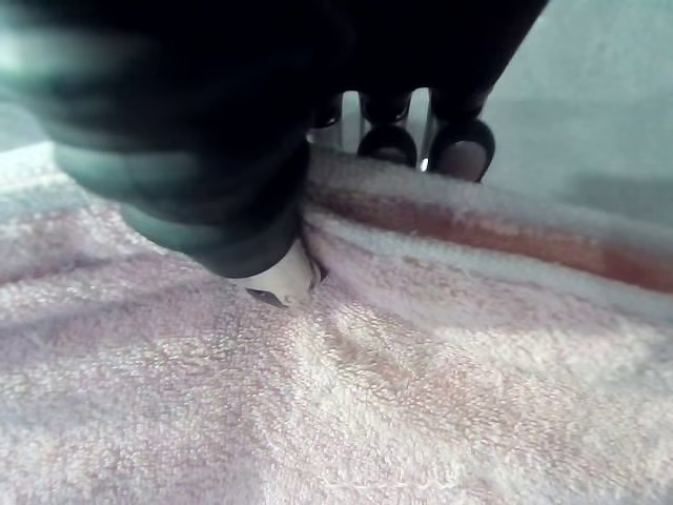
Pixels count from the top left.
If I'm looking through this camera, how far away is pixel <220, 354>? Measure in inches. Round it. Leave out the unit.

4

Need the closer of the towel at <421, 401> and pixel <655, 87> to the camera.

towel at <421, 401>

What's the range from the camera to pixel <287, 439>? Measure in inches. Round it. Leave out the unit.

4

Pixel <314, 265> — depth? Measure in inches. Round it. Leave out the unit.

4

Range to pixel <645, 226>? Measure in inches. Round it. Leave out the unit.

5

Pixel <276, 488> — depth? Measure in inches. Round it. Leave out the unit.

4

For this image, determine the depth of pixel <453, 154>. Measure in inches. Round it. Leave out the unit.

4

